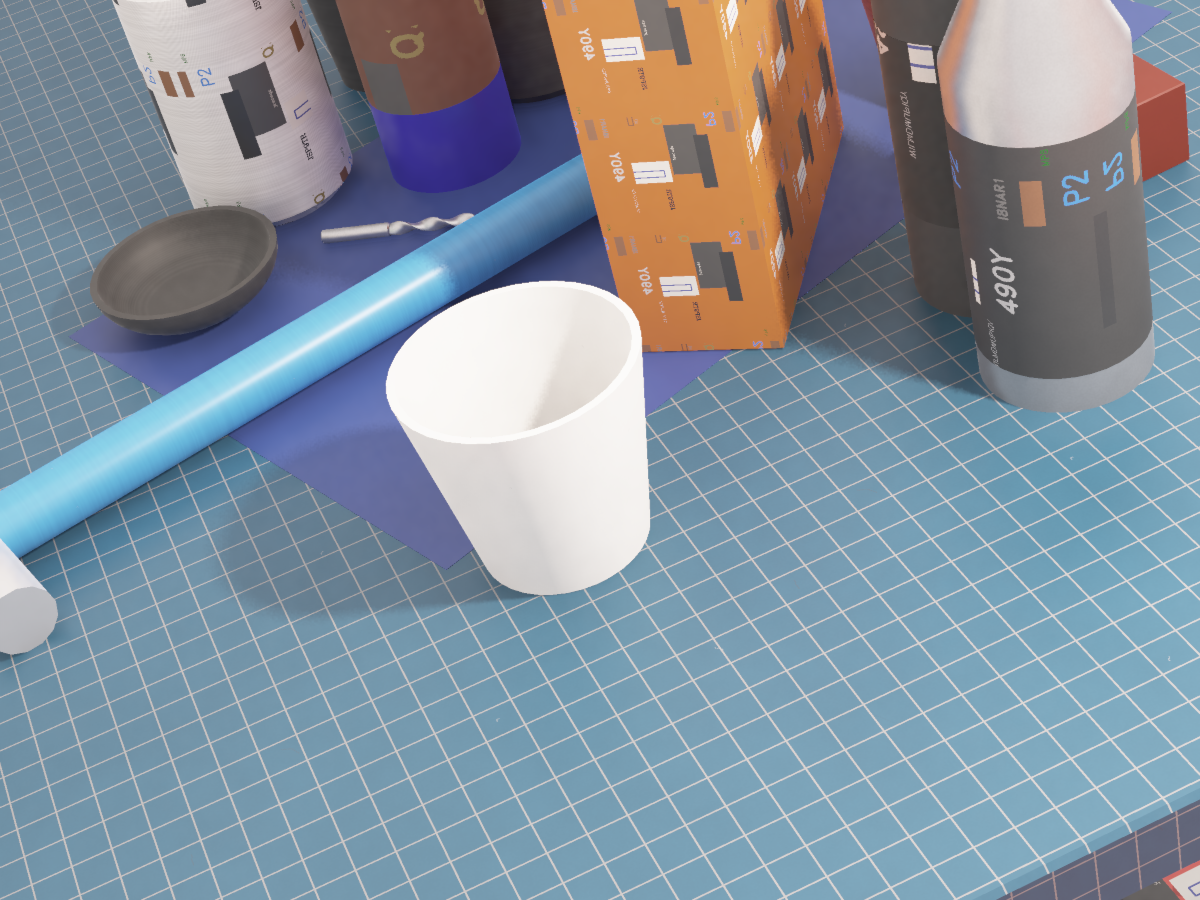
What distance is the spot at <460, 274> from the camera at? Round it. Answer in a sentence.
The spot at <460, 274> has a depth from the camera of 89 cm.

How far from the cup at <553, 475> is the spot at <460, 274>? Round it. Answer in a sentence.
distance from the spot at <460, 274> to the cup at <553, 475> is roughly 20 cm

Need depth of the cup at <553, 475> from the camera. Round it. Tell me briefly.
The scene depth at the cup at <553, 475> is 71 cm.

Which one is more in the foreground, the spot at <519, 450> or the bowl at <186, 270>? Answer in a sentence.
Between the spot at <519, 450> and the bowl at <186, 270>, the one more in the foreground is the spot at <519, 450>.

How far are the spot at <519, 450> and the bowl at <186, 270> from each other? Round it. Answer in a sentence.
The spot at <519, 450> and the bowl at <186, 270> sit about 31 cm from each other.

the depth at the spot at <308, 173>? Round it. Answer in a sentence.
Measured from the camera, the spot at <308, 173> is 96 cm away.

